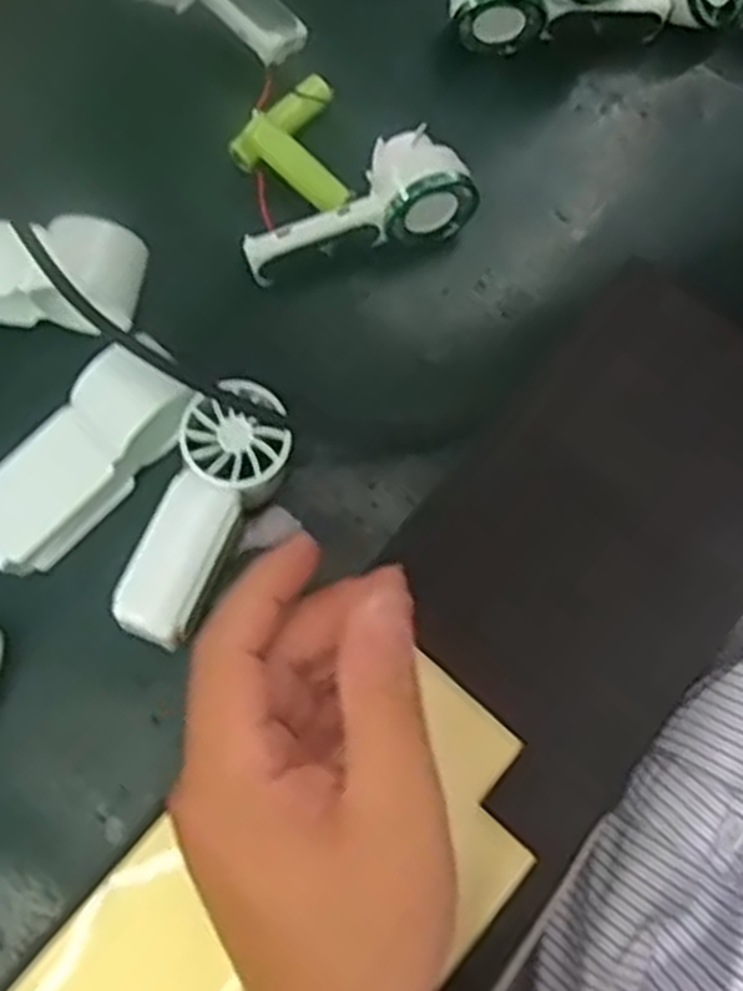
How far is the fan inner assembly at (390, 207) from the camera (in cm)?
39.6
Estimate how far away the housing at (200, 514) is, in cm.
35.6
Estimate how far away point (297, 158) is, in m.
0.401
